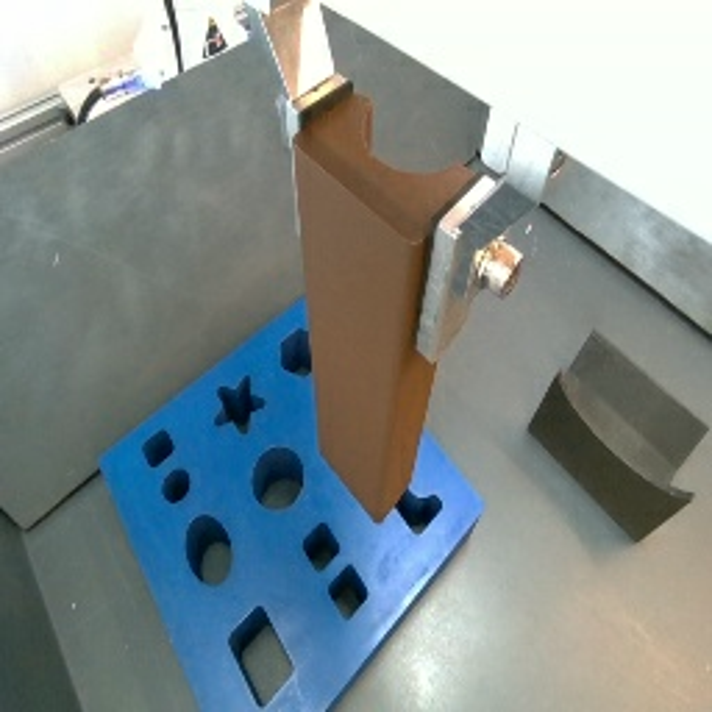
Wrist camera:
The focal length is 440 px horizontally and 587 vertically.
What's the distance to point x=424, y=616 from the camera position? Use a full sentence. The depth of point x=424, y=616 is 14.1 inches.
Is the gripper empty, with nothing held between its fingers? No, it is holding a brown block.
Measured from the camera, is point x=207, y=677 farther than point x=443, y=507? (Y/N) N.
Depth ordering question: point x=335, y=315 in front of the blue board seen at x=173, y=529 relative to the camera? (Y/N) Y.
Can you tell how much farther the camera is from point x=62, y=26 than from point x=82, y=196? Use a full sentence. The offset in depth of point x=62, y=26 relative to point x=82, y=196 is 11.9 inches.
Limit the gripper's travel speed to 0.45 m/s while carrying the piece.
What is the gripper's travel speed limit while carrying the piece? 0.45 m/s
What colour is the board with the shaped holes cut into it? Blue
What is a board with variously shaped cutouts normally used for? Inserting matching shaped pieces
